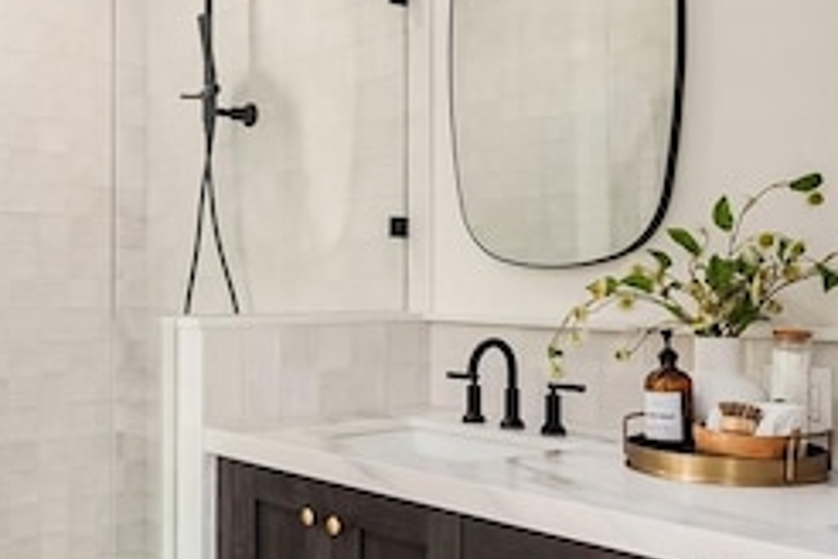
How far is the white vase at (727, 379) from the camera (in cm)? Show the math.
Edge pixels: (712, 336), (712, 422)
True span ~ 14.4 cm
Span in pixels = 422 - 336 = 86 px
Focal length ~ 1120 px
Depth = focal length * true span / span in pixels = 1120 * 14.4 / 86 = 187.5 cm
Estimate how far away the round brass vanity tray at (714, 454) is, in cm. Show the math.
Edge pixels: (623, 449), (832, 465)
True span ~ 32.6 cm
Span in pixels = sqrt((832 - 623)**2 + (465 - 449)**2) = 210 px
Depth = focal length * true span / span in pixels = 1120 * 32.6 / 210 = 173.9 cm
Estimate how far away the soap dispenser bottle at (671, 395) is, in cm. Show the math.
Edge pixels: (668, 328), (668, 447)
True span ~ 20.0 cm
Span in pixels = 447 - 328 = 119 px
Depth = focal length * true span / span in pixels = 1120 * 20.0 / 119 = 188.2 cm
